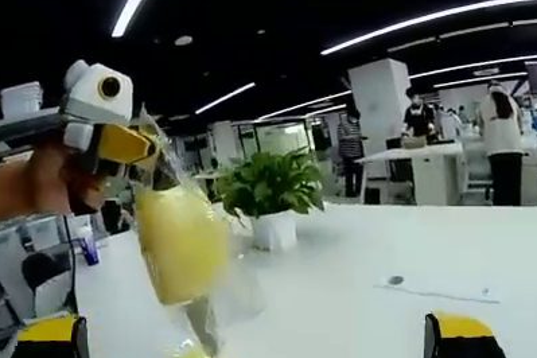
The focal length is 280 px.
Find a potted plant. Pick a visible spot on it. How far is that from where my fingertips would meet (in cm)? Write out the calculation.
Where the fingertips would meet: at (280, 311), depth ≈ 12.8 cm
Potted plant: at (268, 187), depth ≈ 84.4 cm
Forward = object depth − fingertip depth = 84.4 − 12.8 = 71.6 cm
Right of the fingertips ≈ 2.4 cm
Down from the fingertips ≈ -7.9 cm
Total distance = √(forward² + right² + down²) = √(71.6² + 2.4² + (-7.9)²) = 72.1 cm
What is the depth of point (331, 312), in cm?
52.3
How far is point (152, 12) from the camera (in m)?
2.479
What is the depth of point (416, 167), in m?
2.802
